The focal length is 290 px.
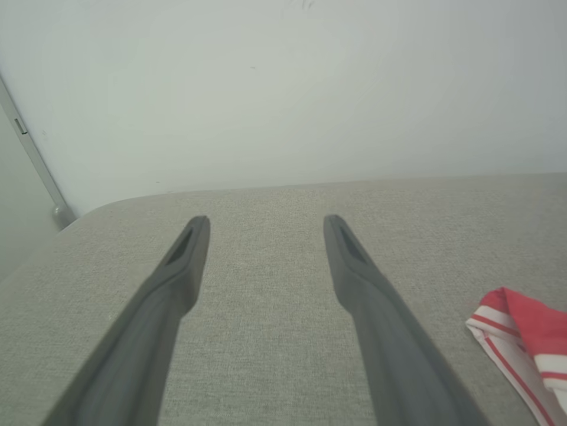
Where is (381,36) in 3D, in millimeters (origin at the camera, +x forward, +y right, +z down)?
(506, 178, -317)

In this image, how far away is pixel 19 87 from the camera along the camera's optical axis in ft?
2.009

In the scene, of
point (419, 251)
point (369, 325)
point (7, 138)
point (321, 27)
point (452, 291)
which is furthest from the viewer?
point (7, 138)

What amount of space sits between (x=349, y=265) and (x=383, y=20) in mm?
566

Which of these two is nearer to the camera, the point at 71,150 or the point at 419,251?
the point at 419,251

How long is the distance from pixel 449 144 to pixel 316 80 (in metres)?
0.310

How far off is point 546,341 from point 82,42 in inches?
31.50

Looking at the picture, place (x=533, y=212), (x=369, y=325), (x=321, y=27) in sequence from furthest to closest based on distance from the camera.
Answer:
1. (x=321, y=27)
2. (x=533, y=212)
3. (x=369, y=325)

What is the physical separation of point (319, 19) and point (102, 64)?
1.466 feet

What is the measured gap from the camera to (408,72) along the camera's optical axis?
1.750 feet

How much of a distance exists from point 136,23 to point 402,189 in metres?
0.570

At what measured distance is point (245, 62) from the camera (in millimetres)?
549

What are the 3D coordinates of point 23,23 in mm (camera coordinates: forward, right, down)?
(539, -532, -386)

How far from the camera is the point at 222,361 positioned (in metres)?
0.212

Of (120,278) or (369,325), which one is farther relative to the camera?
(120,278)

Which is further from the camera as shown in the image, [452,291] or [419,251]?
[419,251]

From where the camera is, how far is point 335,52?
1.725 feet

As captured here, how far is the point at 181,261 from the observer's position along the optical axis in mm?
84

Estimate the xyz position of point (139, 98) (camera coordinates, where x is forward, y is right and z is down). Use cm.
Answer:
(60.4, -31.0, -24.7)

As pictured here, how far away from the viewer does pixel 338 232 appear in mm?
92

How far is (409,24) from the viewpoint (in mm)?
492

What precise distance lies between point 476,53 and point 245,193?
1.600 ft

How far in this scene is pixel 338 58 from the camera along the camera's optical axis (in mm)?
532
